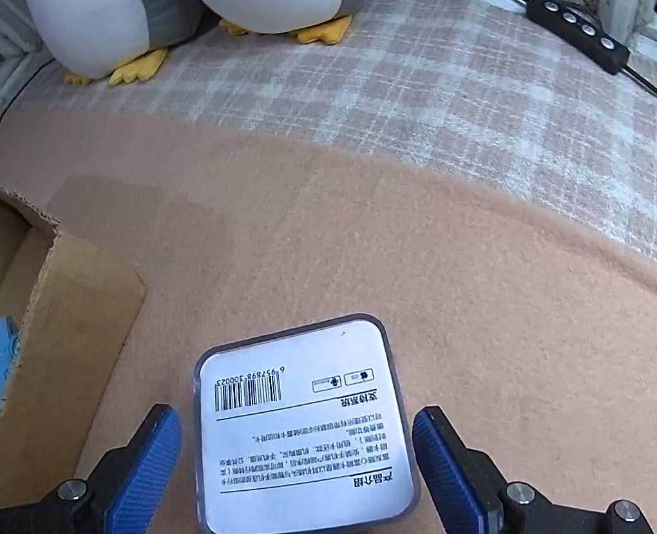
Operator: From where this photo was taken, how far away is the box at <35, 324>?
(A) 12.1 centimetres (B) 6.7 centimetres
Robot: (A) 12.1 centimetres
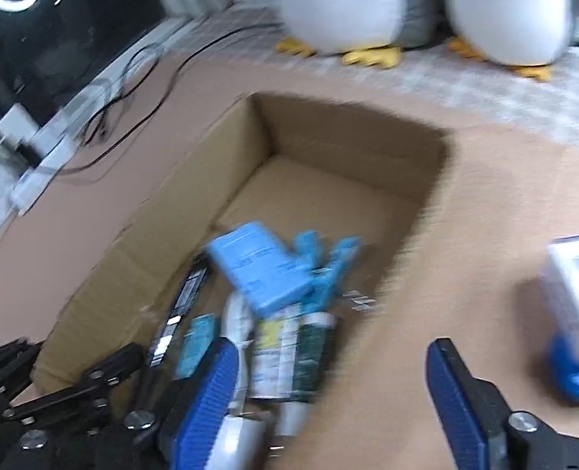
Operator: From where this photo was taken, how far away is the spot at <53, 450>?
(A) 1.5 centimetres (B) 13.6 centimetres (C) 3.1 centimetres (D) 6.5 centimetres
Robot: (D) 6.5 centimetres
